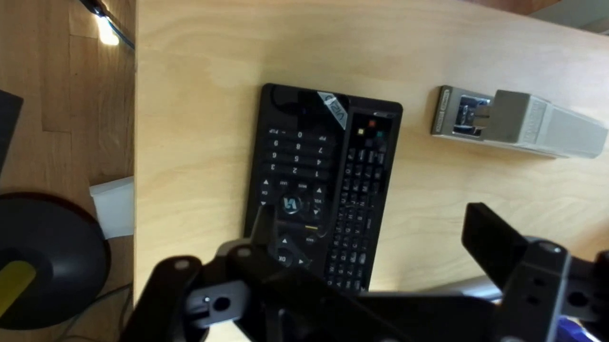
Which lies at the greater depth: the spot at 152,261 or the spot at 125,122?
the spot at 125,122

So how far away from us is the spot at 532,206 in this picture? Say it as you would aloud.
twelve inches

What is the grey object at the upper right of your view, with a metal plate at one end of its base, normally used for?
It looks like a stapler, which is used to fasten sheets of paper together.

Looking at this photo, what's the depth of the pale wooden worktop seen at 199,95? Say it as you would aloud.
eight inches

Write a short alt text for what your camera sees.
Robot gripper above a black keypad device and grey stapler on a wooden tabletop

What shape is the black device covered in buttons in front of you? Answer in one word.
Rectangular

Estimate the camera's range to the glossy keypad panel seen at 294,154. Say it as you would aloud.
eight inches

